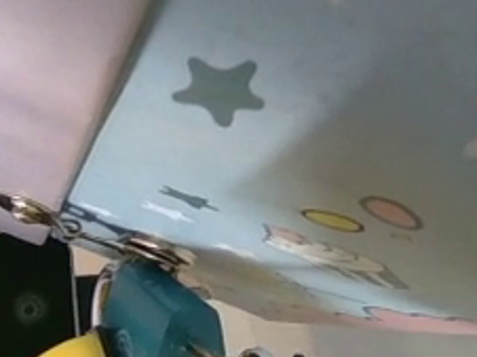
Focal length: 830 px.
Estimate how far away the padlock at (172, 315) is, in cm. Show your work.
Physical size ≈ 1.6 cm
Endpoints: (110, 338), (208, 303)
Size in pixels = √((208 - 110)² + (338 - 303)²) = 104 px
Distance from the camera = focal length · physical size / size in pixels = 830 · 1.6 / 104 = 12.8 cm
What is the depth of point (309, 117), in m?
0.07
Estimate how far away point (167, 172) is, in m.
0.09
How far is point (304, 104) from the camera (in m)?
0.07
